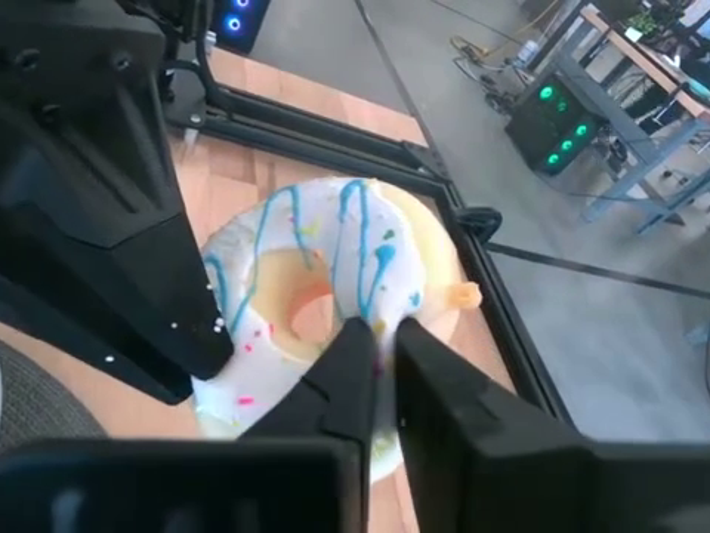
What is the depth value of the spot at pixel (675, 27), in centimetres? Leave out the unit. 326
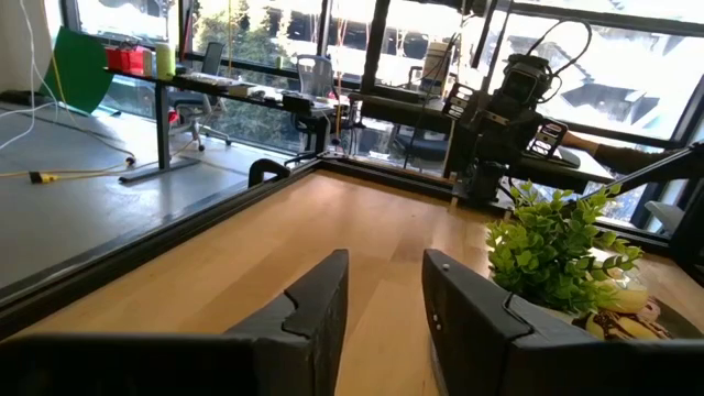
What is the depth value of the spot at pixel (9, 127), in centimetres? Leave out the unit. 327
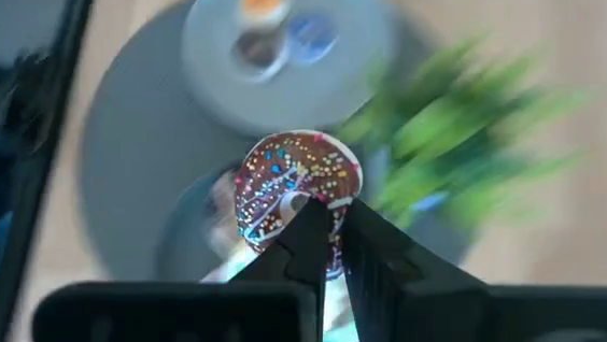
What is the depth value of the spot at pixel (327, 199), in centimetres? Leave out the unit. 10
